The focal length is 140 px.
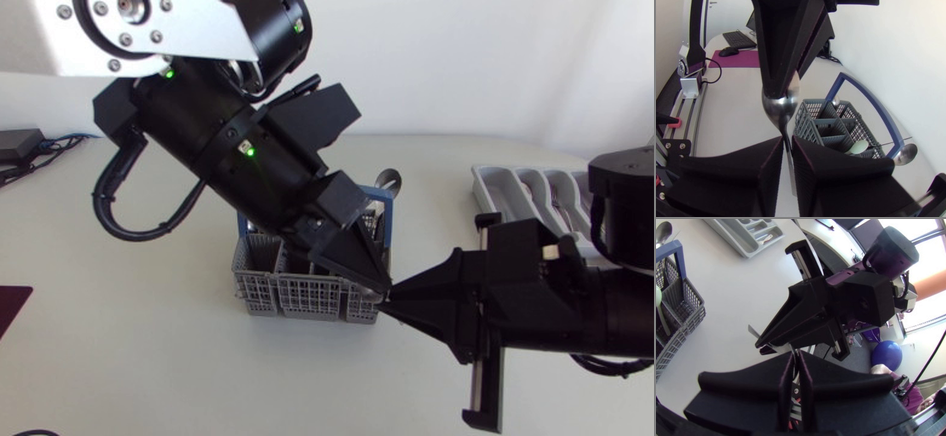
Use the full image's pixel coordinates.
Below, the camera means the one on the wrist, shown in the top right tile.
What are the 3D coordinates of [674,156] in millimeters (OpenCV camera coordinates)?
(-253, 104, 189)

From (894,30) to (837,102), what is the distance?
0.671m

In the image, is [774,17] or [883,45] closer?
[774,17]

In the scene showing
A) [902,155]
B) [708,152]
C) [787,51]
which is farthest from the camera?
[708,152]

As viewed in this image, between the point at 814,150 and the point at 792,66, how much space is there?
0.045 metres

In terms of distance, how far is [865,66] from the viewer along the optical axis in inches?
33.71

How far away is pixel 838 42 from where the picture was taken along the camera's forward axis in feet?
3.492

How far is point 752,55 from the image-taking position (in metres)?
0.750

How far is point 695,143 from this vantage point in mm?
264

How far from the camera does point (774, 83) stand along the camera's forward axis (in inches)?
2.91

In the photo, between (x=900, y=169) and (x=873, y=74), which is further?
(x=873, y=74)

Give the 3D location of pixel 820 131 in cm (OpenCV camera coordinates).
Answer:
(4.6, 5.3, 33.1)

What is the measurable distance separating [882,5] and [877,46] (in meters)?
0.298

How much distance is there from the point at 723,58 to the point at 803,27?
28.89 inches

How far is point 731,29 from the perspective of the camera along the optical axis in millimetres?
2060

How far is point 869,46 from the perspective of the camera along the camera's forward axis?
0.799 metres

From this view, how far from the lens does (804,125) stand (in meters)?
0.318
